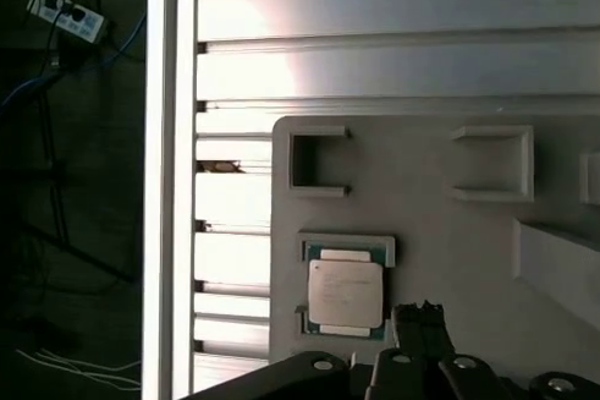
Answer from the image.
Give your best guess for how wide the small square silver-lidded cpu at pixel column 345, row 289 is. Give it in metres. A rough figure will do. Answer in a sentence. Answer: The real width of the small square silver-lidded cpu at pixel column 345, row 289 is roughly 0.04 metres.
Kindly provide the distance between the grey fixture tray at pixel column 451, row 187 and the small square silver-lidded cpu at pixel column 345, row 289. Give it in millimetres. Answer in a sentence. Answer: The 3D distance between the grey fixture tray at pixel column 451, row 187 and the small square silver-lidded cpu at pixel column 345, row 289 comes to 83 millimetres.
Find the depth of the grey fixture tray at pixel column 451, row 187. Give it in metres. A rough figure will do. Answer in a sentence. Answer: Seen from the camera, the grey fixture tray at pixel column 451, row 187 lies at a depth of 0.28 metres.
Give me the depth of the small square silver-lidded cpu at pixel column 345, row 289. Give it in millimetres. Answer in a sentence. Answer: From the lens, the small square silver-lidded cpu at pixel column 345, row 289 is about 272 millimetres away.
